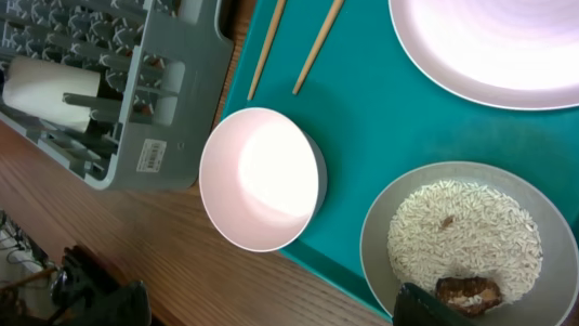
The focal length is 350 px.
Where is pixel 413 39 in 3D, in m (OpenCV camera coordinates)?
(0.091, -0.090, 0.264)

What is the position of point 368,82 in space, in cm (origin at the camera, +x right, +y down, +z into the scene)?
(6.4, -6.6, 29.4)

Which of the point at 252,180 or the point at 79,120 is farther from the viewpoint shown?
the point at 79,120

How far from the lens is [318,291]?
317mm

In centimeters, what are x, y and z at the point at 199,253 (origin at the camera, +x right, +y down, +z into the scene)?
(-10.1, 10.2, 38.6)

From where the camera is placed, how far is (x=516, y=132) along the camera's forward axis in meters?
0.247

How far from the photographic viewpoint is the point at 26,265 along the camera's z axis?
80.92 inches

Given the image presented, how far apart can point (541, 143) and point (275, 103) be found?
210mm

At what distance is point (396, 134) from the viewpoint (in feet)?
0.932

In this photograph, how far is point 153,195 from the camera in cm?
42.2

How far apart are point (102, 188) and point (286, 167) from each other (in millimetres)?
170

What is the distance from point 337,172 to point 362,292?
0.330 ft

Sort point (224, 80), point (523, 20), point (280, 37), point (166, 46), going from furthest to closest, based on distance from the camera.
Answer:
point (224, 80) > point (280, 37) > point (166, 46) > point (523, 20)

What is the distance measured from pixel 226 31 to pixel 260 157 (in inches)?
5.49

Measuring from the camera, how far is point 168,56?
30.6 centimetres

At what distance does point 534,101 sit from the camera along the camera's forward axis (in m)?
0.232

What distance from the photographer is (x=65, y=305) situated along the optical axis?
0.449 m

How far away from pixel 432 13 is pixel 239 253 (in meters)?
0.273

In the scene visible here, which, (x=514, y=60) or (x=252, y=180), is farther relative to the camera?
(x=252, y=180)

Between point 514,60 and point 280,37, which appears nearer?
point 514,60

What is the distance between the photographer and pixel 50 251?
0.536 meters

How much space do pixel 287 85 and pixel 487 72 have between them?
16.1 cm

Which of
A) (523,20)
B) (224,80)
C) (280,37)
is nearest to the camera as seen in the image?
(523,20)
